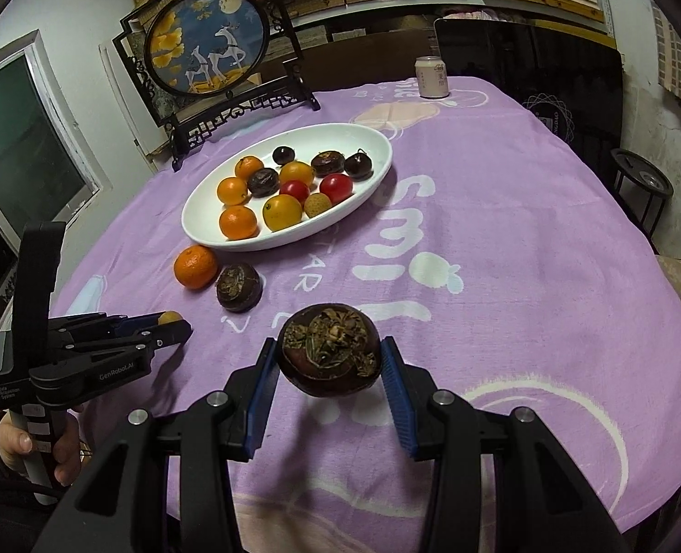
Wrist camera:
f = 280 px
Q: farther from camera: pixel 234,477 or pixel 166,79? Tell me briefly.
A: Pixel 166,79 is further away.
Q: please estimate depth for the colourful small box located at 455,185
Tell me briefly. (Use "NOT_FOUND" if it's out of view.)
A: NOT_FOUND
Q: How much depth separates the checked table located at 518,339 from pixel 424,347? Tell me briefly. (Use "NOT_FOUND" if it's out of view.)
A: NOT_FOUND
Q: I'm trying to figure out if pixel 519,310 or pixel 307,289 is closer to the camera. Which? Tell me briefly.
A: pixel 519,310
